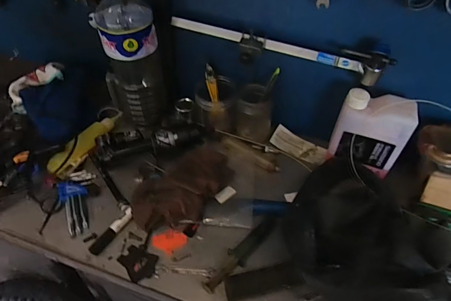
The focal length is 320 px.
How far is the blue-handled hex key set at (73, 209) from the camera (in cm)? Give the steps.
Edges: (66, 181), (82, 234)
Physical span ≈ 9.8 cm
Span in the image = √((82 − 66)² + (234 − 181)²) = 55 px
Depth = focal length × physical span / span in the image = 320 × 9.8 / 55 = 57.0 cm
